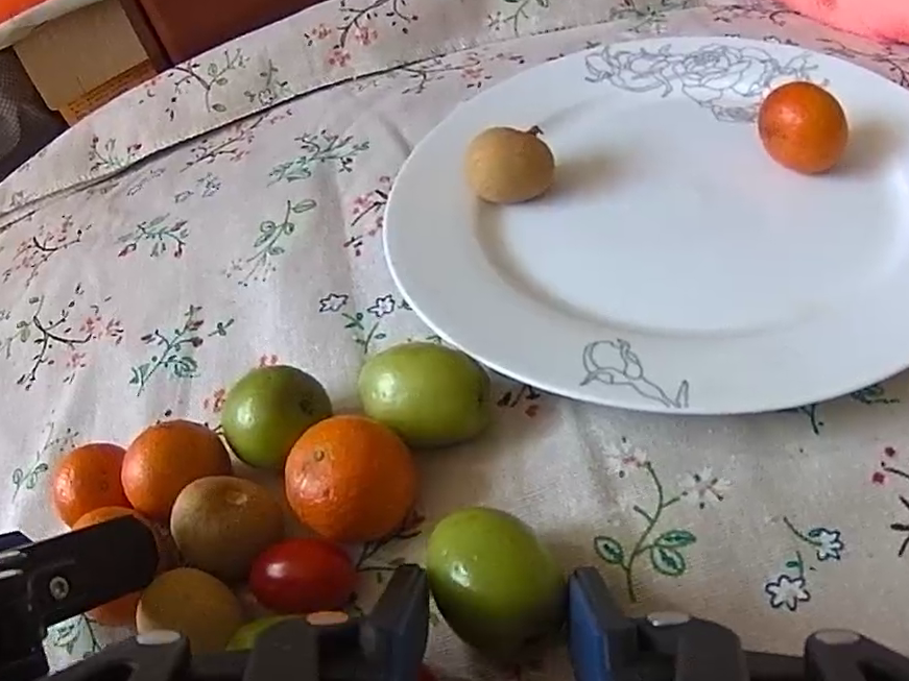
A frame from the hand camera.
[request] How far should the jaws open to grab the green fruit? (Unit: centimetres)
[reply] 2.6cm.
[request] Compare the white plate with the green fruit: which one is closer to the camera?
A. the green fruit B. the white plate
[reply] A
